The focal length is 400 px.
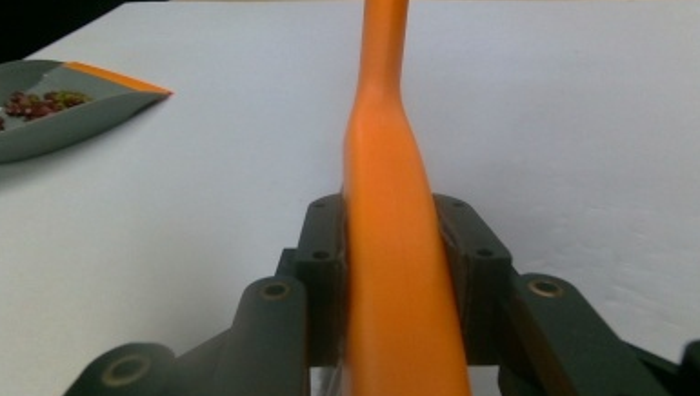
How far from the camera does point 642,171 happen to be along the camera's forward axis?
0.17m

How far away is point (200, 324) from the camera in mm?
161

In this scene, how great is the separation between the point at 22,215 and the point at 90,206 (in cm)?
4.6

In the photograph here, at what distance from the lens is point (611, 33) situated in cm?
25.9

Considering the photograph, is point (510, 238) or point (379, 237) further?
point (510, 238)

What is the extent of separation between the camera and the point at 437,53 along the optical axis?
28.4cm

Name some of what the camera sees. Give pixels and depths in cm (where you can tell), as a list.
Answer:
- dustpan (39, 113)
- orange handle (388, 131): 13.0 cm

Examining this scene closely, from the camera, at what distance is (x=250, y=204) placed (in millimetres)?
207

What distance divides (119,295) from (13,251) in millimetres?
89

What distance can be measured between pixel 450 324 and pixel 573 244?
0.11 m

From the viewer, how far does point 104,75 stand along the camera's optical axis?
333 mm

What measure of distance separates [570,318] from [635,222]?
0.409 feet

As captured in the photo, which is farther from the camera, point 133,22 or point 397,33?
point 133,22

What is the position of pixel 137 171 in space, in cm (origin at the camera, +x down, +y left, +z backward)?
(-1.7, 13.4, -24.9)

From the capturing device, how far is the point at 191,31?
1.369ft

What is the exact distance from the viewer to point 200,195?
22.0cm

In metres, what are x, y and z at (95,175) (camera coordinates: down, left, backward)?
(-0.015, 0.165, -0.255)

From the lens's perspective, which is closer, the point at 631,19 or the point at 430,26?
the point at 631,19
